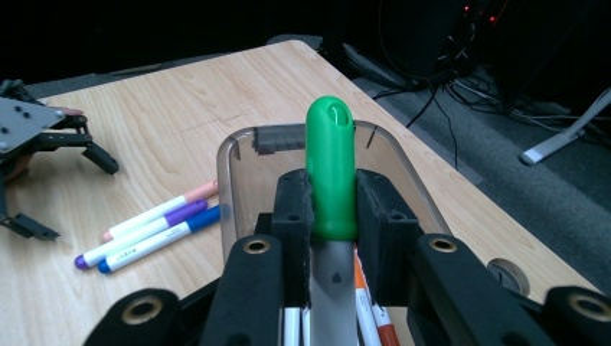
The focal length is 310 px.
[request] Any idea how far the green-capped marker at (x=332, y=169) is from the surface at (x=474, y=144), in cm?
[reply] 159.7 centimetres
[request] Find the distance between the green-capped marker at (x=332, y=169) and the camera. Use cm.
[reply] 10.8 centimetres
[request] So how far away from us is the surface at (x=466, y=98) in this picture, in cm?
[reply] 172.3 centimetres
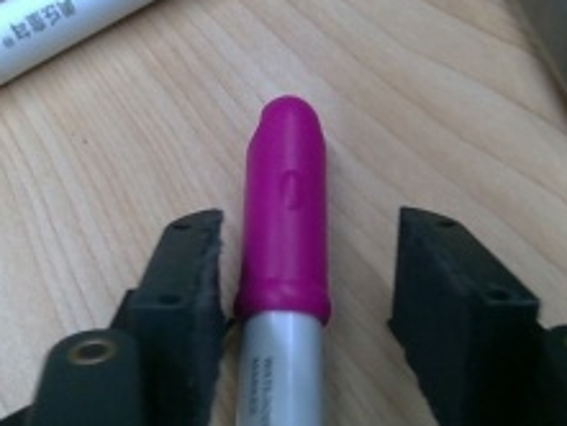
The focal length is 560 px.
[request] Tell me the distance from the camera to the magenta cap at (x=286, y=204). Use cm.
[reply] 8.9 centimetres
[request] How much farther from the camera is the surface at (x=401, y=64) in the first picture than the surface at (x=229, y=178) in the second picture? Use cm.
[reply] 148.3 centimetres
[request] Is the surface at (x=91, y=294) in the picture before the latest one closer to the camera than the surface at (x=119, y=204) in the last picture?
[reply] no
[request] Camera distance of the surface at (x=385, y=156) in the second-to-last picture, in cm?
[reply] 29.8 centimetres
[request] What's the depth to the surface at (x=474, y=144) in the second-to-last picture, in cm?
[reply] 148.4 centimetres
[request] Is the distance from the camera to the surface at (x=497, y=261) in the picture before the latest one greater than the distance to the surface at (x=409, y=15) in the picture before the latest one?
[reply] no
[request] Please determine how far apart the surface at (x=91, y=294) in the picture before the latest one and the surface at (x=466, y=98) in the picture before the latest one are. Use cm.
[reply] 187.5 centimetres
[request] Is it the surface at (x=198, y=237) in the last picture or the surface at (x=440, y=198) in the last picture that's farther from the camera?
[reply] the surface at (x=440, y=198) in the last picture
